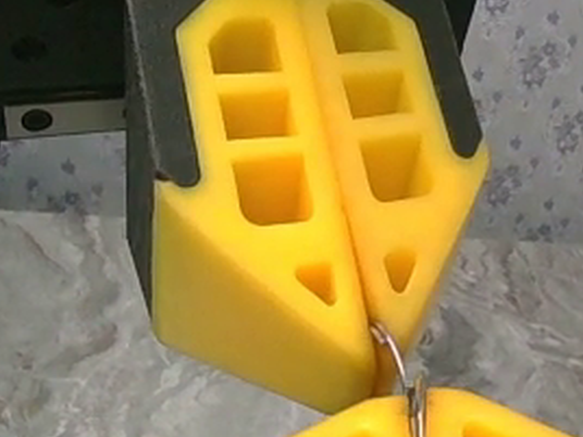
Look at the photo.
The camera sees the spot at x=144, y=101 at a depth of 0.122 m.
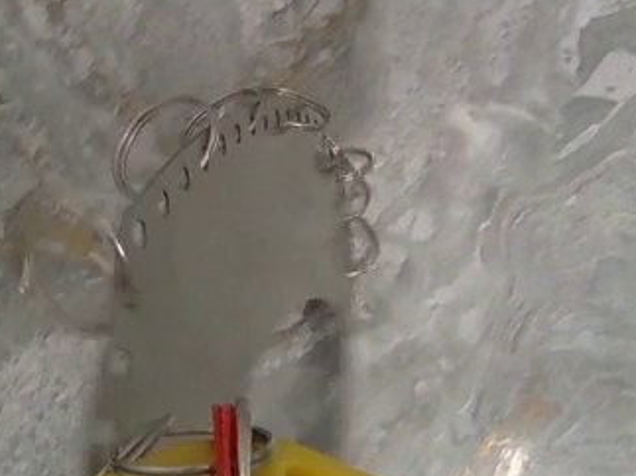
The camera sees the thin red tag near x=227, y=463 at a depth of 0.077 m.
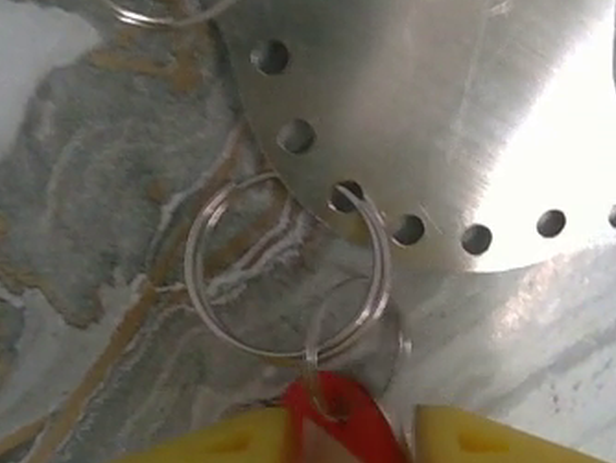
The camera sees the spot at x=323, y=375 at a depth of 0.099 m.
